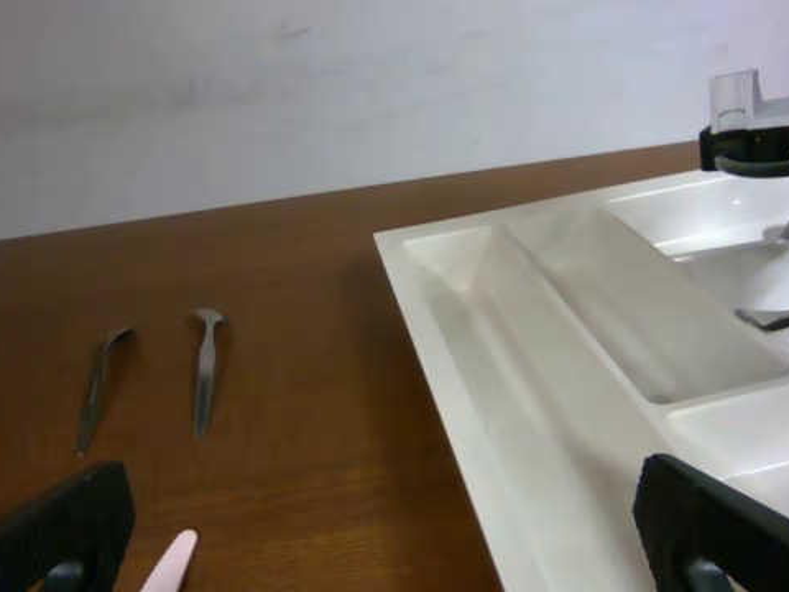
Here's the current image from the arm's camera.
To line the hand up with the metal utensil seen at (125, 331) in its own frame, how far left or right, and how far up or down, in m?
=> Shift 0.210 m left and 0.139 m down.
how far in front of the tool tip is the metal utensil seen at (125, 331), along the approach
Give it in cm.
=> The metal utensil seen at (125, 331): 29.8 cm.
